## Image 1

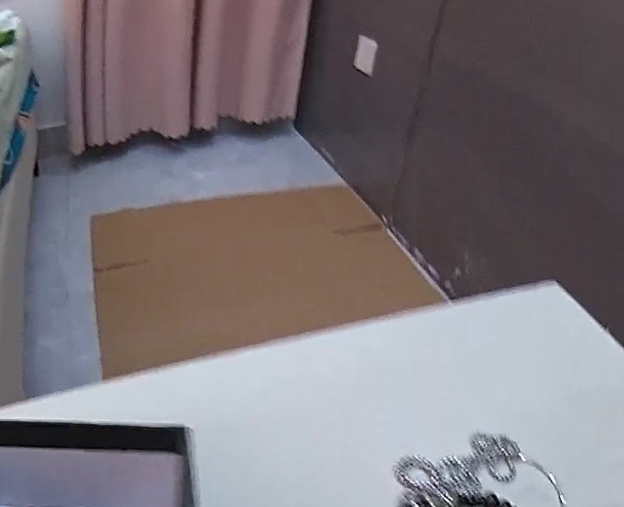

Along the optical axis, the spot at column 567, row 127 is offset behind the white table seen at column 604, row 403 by 48.9 cm.
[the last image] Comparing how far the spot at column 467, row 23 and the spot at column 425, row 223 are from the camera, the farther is the spot at column 425, row 223.
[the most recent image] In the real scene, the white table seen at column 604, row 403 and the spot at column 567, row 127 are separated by 60.9 cm, point to point.
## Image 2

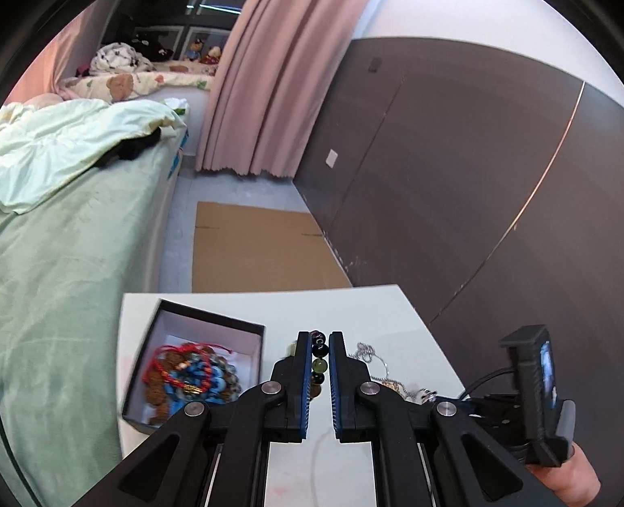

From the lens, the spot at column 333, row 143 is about 133.4 cm away.
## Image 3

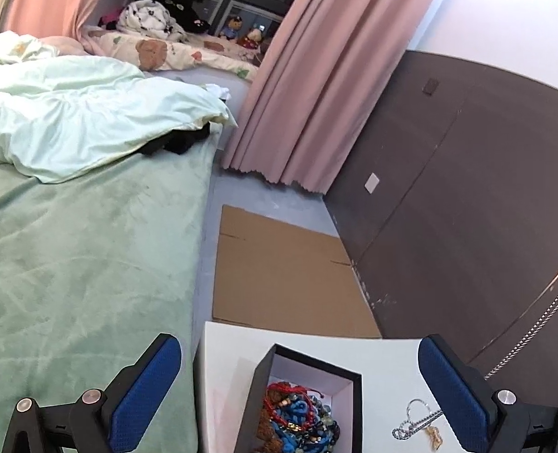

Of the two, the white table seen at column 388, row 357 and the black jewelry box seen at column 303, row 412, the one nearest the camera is the black jewelry box.
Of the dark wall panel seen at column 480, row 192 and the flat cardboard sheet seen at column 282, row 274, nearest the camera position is the dark wall panel.
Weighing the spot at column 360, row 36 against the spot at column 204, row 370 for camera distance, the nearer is the spot at column 204, row 370.
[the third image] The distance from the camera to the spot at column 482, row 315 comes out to 66.1 cm.
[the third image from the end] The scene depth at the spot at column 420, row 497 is 22.1 cm.
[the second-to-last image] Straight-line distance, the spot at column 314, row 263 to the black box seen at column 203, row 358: 96.3 cm.
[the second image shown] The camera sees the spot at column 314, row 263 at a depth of 115.2 cm.
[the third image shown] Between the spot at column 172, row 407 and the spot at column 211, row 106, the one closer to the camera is the spot at column 172, row 407.
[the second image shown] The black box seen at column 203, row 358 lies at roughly 19.7 cm from the camera.
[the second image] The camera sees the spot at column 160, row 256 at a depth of 66.8 cm.
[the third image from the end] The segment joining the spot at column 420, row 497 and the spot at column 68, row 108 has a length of 148.5 cm.
